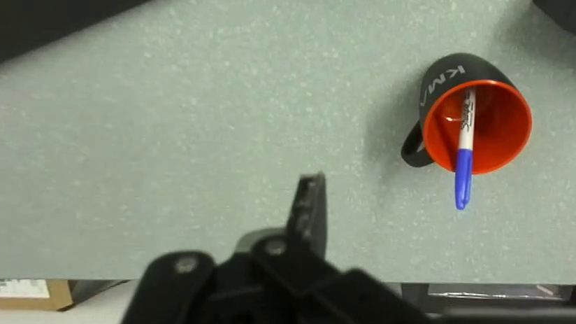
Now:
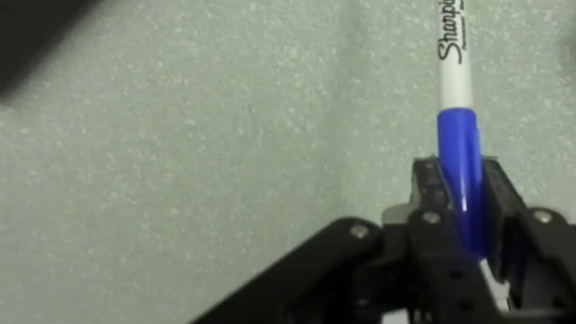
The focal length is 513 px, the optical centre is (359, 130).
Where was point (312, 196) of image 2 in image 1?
[184, 192]
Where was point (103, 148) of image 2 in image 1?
[35, 128]
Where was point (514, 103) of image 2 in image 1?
[326, 162]
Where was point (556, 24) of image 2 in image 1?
[357, 125]
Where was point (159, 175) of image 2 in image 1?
[73, 156]
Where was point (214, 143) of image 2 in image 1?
[122, 144]
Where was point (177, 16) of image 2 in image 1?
[120, 60]
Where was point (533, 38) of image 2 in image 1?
[343, 129]
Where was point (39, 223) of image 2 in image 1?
out of view
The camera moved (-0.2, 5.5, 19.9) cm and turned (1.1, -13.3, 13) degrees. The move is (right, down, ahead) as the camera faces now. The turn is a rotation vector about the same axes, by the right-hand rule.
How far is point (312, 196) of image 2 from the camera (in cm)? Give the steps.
Match in image 1: (184, 192)
Lens distortion: small
Corrected for the turn = (184, 192) rotated by (-1.1, 13.3, -13) degrees = (326, 222)
Disparity in y = 222 - 196 = 26 px
Pixels from centre = 222 - 130 = 92 px
Depth = (focal length × move down - pixels from centre × move ahead) / disparity = (513 × 5.5 - 92 × 19.9) / 26 = (2821.5 - 1830.8) / 26 = 990.7 / 26 = 38.1 cm
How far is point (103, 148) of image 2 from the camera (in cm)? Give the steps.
Match in image 1: (35, 128)
Lens distortion: small
Corrected for the turn = (35, 128) rotated by (-1.1, 13.3, -13) degrees = (189, 190)
Disparity in x = 189 - 103 = 86 px
Pixels from centre = 189 - 359 = -170 px
Depth = (focal length × move right - pixels from centre × move ahead) / disparity = (513 × (-0.2) - (-170) × 19.9) / 86 = (-102.6 - (-3383)) / 86 = 3280.4 / 86 = 38.1 cm
